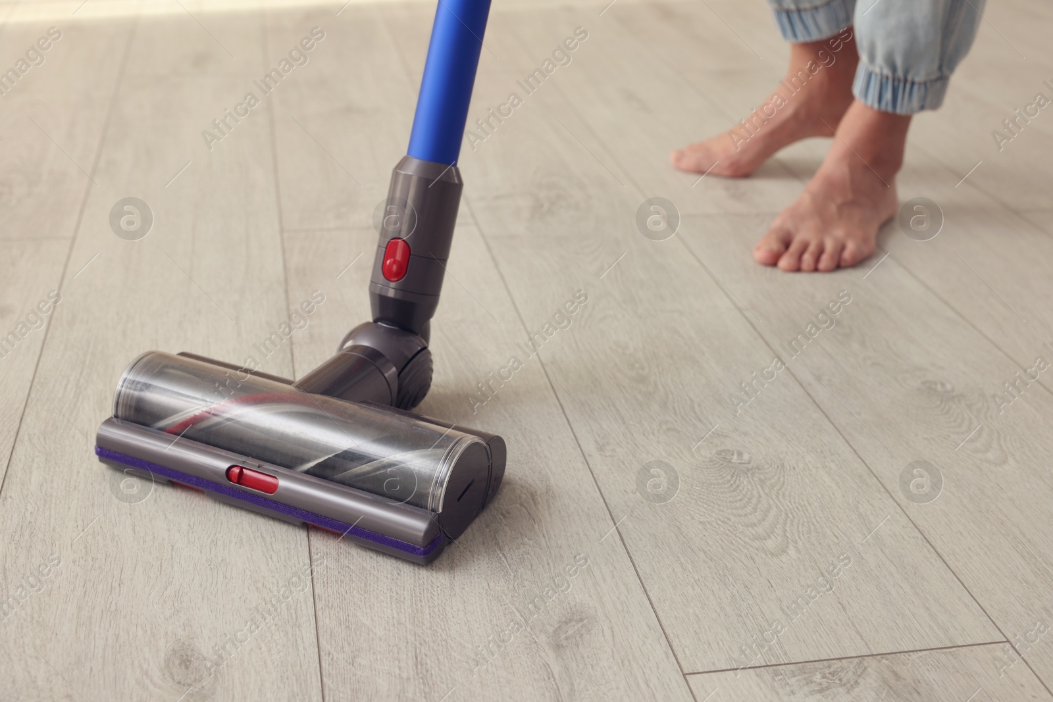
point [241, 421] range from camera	922 mm
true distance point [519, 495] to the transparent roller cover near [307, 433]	151 mm
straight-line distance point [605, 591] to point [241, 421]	251 mm
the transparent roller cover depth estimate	913 mm
